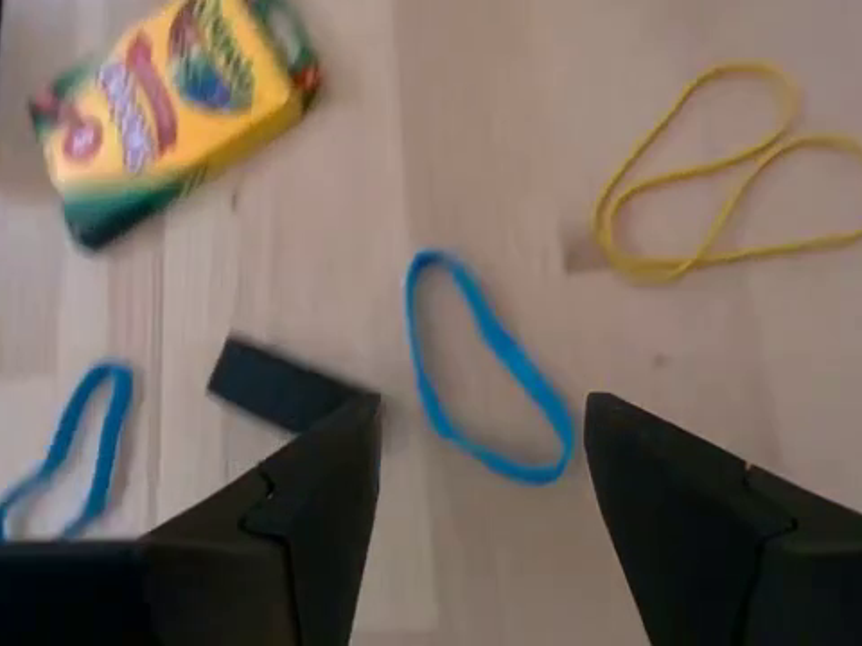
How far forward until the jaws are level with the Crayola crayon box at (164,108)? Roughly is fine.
129mm.
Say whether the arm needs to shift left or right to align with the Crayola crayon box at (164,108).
Left.
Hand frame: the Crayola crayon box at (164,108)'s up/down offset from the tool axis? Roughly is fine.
Up 53mm.
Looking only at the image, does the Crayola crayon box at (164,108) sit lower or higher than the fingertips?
Higher.
